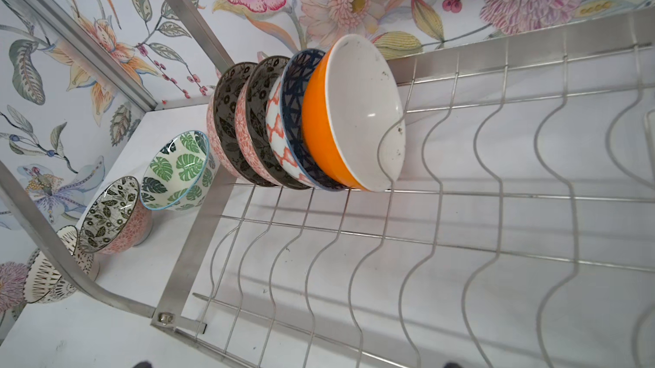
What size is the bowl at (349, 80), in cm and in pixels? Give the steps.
Physical size ≈ 11.1 cm
Opposite edges: (354, 34), (354, 187)
Size in the image = 187 − 34 = 153 px
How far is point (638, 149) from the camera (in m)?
0.211
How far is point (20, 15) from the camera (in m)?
0.520
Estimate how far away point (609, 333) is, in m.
0.179
